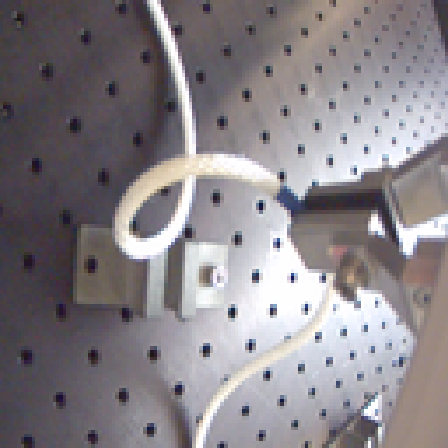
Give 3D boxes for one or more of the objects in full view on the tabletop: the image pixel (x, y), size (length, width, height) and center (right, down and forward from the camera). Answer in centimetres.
- gray metal bracket: [190, 278], [8.8, 3.0, 2.9], [-3.0, 2.0, 18.4] cm

